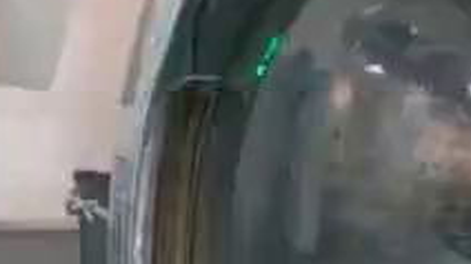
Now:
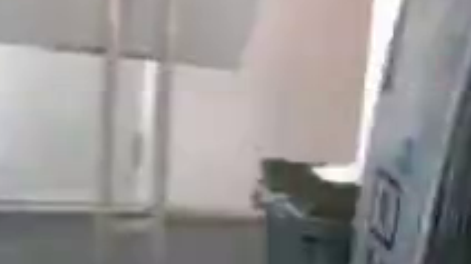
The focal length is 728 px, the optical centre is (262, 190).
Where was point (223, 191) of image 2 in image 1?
[36, 202]
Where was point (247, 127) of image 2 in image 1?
[60, 142]
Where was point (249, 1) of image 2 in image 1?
[59, 30]
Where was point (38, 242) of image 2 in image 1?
out of view
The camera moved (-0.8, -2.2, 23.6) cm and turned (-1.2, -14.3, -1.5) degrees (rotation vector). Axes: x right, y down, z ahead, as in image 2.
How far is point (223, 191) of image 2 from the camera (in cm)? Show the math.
Same point in image 1: (36, 202)
Lens distortion: small
With the camera's turn undone = (36, 202) rotated by (1.2, 14.3, 1.5) degrees = (224, 183)
Shift in y = 183 - 191 = -8 px, too small to triangulate
Estimated depth ≈ 304.6 cm
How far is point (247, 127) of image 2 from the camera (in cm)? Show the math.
Same point in image 1: (60, 142)
Lens distortion: small
With the camera's turn undone = (60, 142) rotated by (1.2, 14.3, 1.5) degrees = (248, 126)
Shift in x = 248 - 247 = 1 px, too small to triangulate
Estimated depth ≈ 304.8 cm
